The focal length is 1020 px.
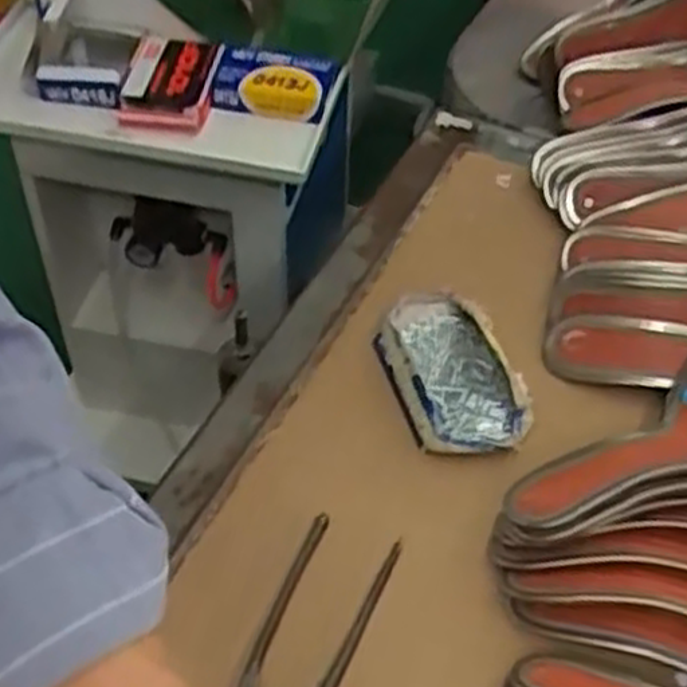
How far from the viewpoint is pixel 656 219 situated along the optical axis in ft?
2.321

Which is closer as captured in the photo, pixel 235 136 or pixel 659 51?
pixel 659 51

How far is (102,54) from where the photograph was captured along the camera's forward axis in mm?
1071

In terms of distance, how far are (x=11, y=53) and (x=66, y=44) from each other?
0.057 m

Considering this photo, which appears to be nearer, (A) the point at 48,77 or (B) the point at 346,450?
(B) the point at 346,450

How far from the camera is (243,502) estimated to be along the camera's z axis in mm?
645

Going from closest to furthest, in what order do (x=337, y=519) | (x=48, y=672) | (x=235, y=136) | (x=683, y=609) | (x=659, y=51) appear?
(x=48, y=672) → (x=683, y=609) → (x=337, y=519) → (x=659, y=51) → (x=235, y=136)

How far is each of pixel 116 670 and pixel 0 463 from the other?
0.243 ft

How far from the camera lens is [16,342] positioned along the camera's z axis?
1.126 ft

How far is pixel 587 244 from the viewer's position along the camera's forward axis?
2.358ft

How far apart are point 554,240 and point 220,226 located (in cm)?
52.9

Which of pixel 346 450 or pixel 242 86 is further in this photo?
pixel 242 86

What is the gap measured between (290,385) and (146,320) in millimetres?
691

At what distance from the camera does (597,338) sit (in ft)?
2.254

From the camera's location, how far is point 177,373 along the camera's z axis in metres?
1.348

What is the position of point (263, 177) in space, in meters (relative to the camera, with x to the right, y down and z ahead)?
(-0.077, -0.161, 0.995)

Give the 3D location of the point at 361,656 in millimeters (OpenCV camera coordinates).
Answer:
(10, 174, 567)

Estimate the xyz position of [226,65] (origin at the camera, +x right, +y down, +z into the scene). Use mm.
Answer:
(-117, -278, 1027)

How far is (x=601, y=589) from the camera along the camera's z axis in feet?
1.838

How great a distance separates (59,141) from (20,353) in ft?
2.528

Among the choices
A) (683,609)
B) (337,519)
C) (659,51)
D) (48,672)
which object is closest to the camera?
(48,672)

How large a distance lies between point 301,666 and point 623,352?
0.968 feet

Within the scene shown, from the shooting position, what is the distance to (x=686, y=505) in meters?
0.584
